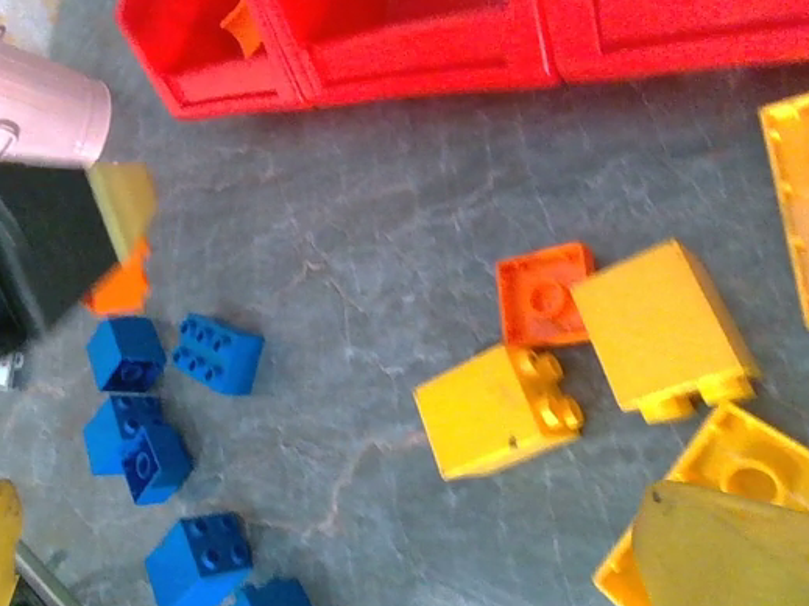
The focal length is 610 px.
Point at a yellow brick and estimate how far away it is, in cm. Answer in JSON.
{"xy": [496, 410], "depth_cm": 19.2}
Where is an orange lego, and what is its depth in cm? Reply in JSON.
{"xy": [541, 317], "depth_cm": 20.7}
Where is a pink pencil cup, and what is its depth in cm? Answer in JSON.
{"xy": [17, 106], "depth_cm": 44.9}
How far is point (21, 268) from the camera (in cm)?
18.3
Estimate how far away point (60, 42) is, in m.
0.618
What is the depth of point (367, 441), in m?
0.264
